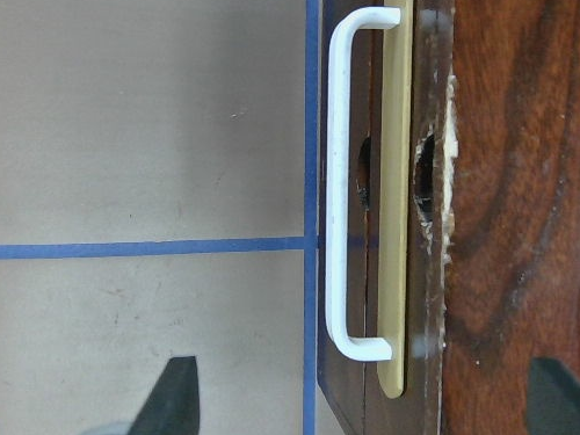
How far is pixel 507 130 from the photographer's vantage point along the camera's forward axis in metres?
0.21

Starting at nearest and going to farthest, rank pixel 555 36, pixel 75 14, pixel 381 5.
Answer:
pixel 555 36 → pixel 381 5 → pixel 75 14

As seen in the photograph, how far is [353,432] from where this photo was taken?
33.7cm

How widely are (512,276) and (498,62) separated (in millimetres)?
87

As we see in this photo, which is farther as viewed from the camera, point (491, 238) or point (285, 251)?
point (285, 251)

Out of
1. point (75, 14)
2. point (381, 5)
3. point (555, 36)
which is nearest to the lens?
point (555, 36)

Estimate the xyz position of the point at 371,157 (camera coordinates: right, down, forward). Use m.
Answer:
(0.045, -0.033, 0.291)

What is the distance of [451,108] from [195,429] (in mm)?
145

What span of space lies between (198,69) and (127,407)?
256 mm

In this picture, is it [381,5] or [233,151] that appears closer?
[381,5]

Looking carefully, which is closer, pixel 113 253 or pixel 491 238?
pixel 491 238

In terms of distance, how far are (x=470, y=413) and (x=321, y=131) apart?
0.799 feet

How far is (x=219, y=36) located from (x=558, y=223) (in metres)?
0.27

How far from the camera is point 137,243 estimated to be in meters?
0.40

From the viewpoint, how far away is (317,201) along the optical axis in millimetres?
416

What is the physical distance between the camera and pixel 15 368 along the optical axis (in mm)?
392

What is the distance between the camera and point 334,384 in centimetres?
38.0

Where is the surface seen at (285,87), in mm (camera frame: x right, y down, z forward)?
(-3, -98, 402)

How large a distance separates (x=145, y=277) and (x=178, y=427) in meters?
0.28

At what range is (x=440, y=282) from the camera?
21.6 cm

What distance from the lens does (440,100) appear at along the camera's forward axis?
0.695 ft

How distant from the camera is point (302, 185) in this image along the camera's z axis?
0.41 m

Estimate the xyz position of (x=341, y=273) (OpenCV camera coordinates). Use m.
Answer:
(0.025, 0.027, 0.265)
